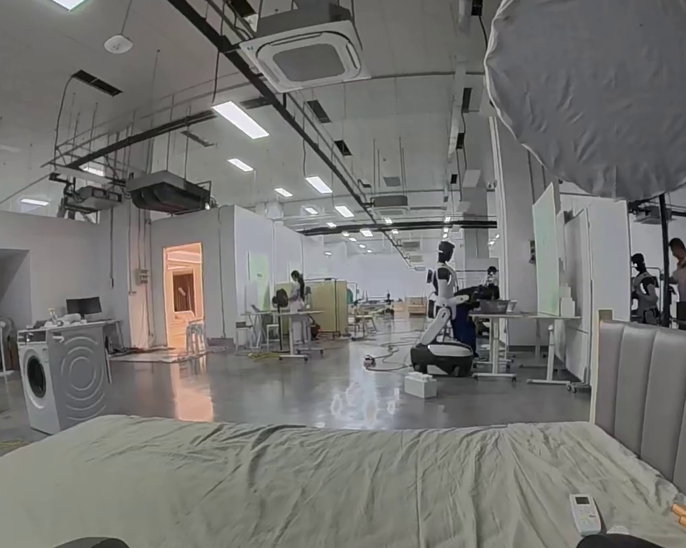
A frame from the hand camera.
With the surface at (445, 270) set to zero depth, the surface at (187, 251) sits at 3.78 m.
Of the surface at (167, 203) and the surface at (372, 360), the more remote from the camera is the surface at (167, 203).
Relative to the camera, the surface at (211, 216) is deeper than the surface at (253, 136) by 2.37 m.
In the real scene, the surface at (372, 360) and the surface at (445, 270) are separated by 1.76 m, point to point.
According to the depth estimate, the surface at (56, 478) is 0.73 m from the camera.
